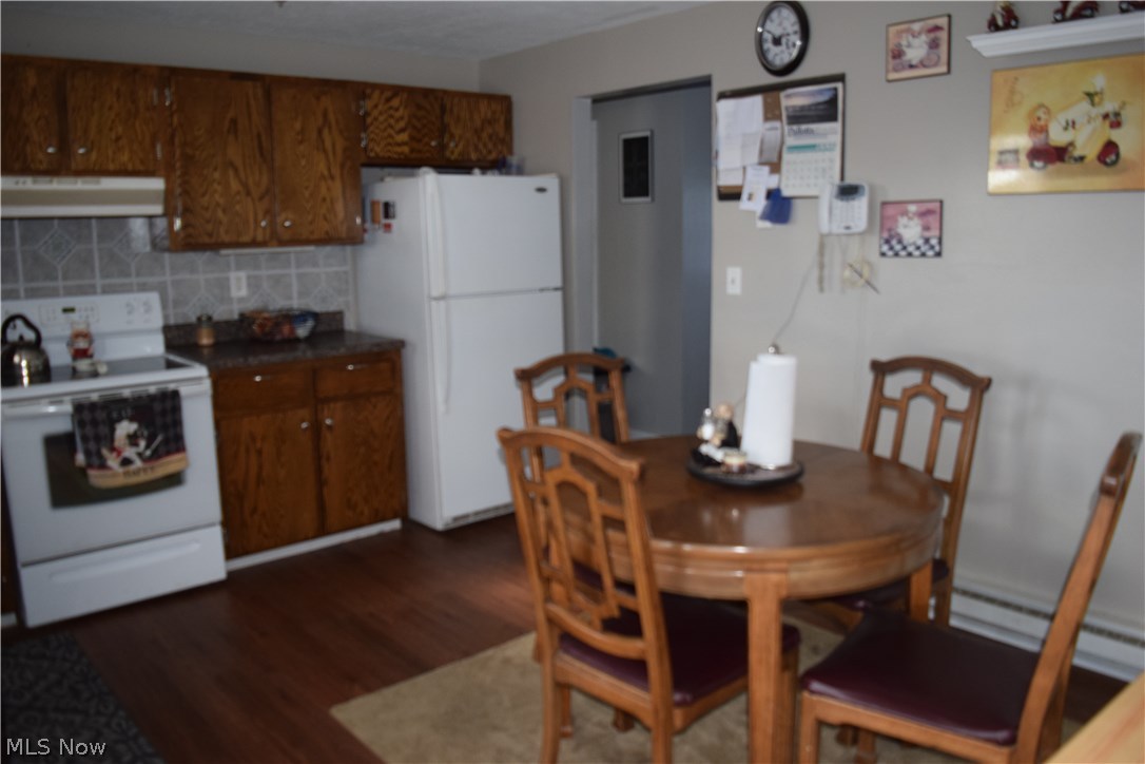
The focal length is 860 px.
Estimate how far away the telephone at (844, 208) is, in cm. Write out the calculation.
Edge pixels: (844, 182), (844, 235)
Physical size across the view ≈ 20.3 cm
Size in pixels = 235 − 182 = 53 px
Depth = focal length × physical size / size in pixels = 860 × 20.3 / 53 = 329.4 cm
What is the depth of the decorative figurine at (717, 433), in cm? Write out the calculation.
Edge pixels: (721, 403), (721, 465)
Physical size across the view ≈ 18.4 cm
Size in pixels = 465 − 403 = 62 px
Depth = focal length × physical size / size in pixels = 860 × 18.4 / 62 = 255.2 cm
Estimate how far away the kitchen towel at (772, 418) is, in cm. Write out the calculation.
Edge pixels: (771, 352), (766, 468)
Physical size across the view ≈ 34.5 cm
Size in pixels = √((771 − 766)² + (468 − 352)²) = 116 px
Depth = focal length × physical size / size in pixels = 860 × 34.5 / 116 = 255.8 cm
